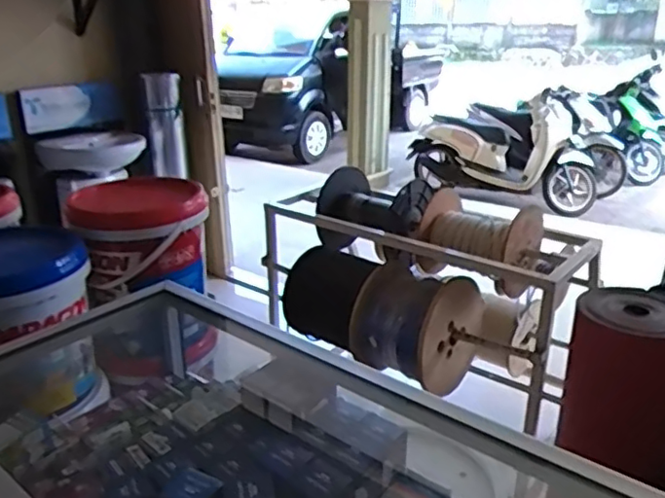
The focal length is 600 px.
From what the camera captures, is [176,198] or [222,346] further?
[222,346]

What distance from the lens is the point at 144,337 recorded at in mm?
1386

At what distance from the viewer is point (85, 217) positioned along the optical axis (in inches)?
53.80

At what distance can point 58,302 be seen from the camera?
1.138 m

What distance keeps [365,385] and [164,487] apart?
248mm

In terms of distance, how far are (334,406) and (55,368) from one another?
27.12 inches

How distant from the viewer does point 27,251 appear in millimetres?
1188

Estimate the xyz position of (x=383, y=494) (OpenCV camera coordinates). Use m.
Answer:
(0.058, 0.280, 0.683)

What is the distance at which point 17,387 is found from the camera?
3.711 ft

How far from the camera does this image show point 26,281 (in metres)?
1.089

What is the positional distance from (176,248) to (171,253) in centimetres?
1.6

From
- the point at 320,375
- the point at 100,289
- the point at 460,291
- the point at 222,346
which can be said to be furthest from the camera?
the point at 460,291

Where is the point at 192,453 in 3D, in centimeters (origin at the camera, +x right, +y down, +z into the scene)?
(-16.7, 24.4, 70.4)

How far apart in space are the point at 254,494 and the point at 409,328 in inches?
43.95

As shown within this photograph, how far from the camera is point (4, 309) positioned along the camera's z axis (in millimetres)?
1075

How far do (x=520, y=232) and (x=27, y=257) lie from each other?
127.9cm

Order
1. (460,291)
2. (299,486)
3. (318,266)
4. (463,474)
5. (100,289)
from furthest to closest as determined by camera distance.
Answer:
(318,266)
(460,291)
(100,289)
(463,474)
(299,486)

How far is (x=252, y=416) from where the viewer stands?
75.9 cm

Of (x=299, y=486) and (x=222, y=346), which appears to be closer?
(x=299, y=486)

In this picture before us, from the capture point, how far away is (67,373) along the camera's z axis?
1202mm

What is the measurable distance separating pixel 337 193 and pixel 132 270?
0.979m

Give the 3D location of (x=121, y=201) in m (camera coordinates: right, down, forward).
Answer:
(-0.496, -0.111, 1.384)
